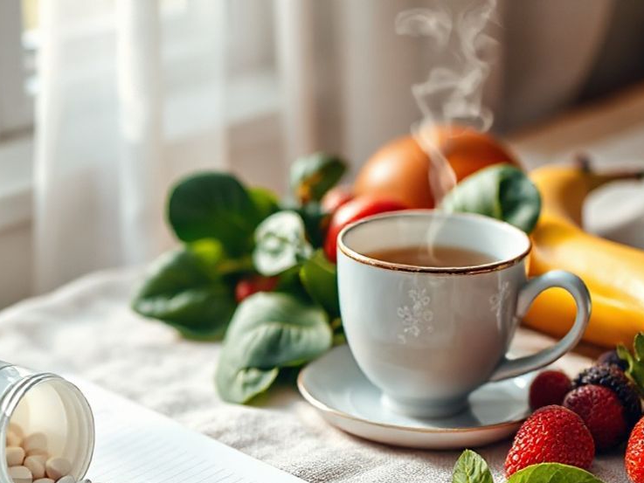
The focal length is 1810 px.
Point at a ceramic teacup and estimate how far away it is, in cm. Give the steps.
Location: (442, 309)
Endpoints: (342, 303), (587, 315)
Apparent size = sqrt((587 - 342)^2 + (315 - 303)^2) = 245 px
Actual size ≈ 9.6 cm
Distance from the camera = focal length * actual size / apparent size = 1810 * 9.6 / 245 = 70.9 cm
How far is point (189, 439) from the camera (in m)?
0.725
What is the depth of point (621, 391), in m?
0.713
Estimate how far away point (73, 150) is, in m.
0.948
